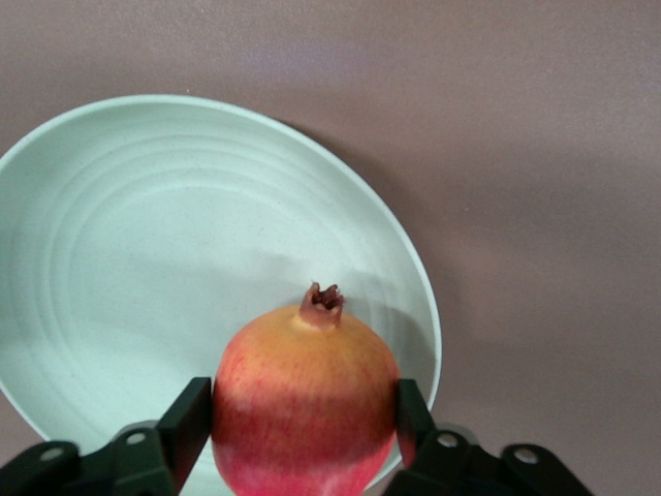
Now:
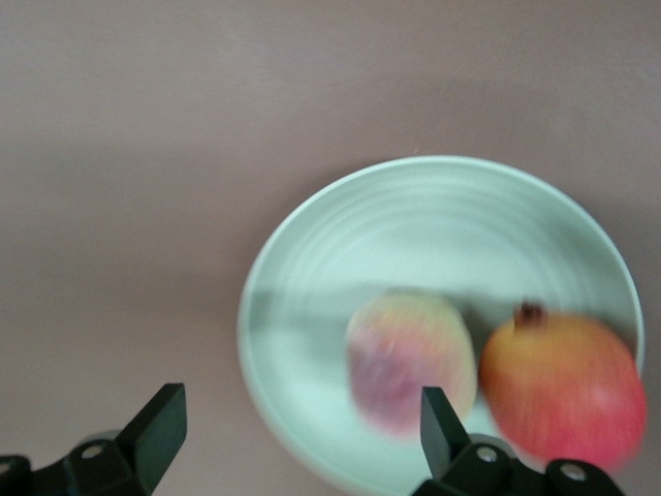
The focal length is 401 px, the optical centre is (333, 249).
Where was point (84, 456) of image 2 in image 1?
on the gripper
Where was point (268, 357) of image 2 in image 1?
[21, 345]
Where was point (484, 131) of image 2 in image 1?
[272, 72]
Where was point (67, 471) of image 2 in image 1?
on the gripper
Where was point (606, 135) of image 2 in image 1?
[425, 90]
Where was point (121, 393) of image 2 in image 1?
out of view
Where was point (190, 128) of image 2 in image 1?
out of view
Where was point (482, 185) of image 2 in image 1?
[259, 145]
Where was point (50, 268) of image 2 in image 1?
out of view
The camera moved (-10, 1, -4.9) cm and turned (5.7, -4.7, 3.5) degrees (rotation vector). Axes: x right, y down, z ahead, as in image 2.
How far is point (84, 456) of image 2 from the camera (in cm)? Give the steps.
Match in image 1: it moves with the camera, so can't triangulate
Estimated depth ≈ 10.3 cm
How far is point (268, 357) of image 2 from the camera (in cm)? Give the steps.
Match in image 1: (21, 345)
Lens distortion: small
With the camera's turn undone = (21, 345) rotated by (-5.7, 4.7, -3.5) degrees = (70, 399)
Disparity in x = 70 - 268 = -198 px
Pixels from centre = 70 - 333 = -263 px
Depth = (focal length · move right - pixels from centre · move ahead) / disparity = (401 · (-10) - (-263) · (-4.9)) / (-198) = (-4010 - 1288.7) / (-198) = -5298.7 / (-198) = 26.8 cm
